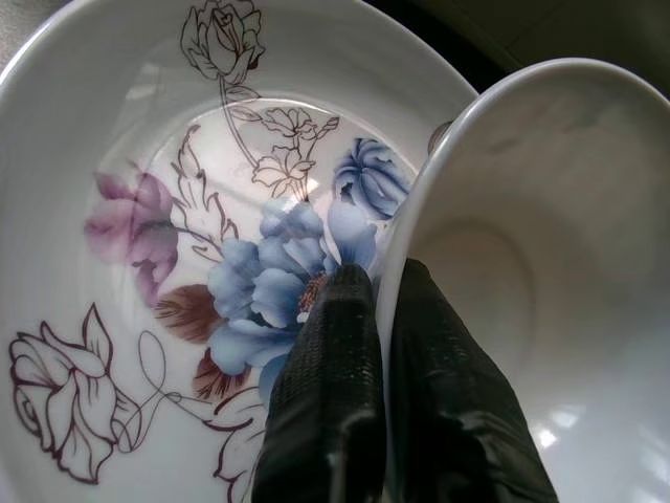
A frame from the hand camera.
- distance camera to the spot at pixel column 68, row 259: 107 millimeters
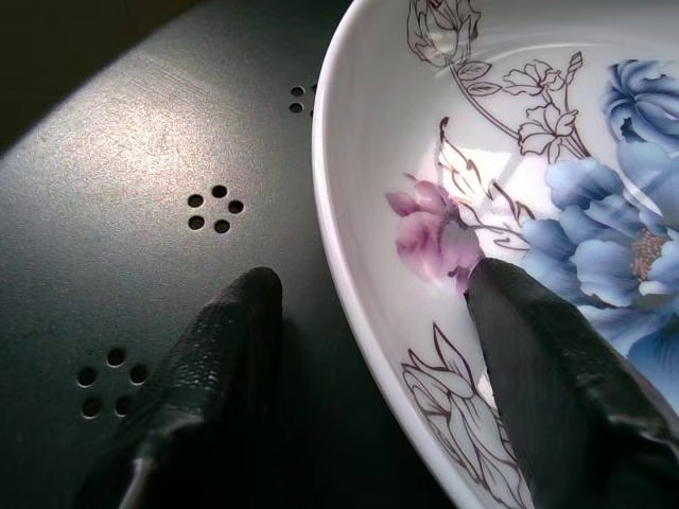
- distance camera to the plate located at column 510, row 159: 132 millimeters
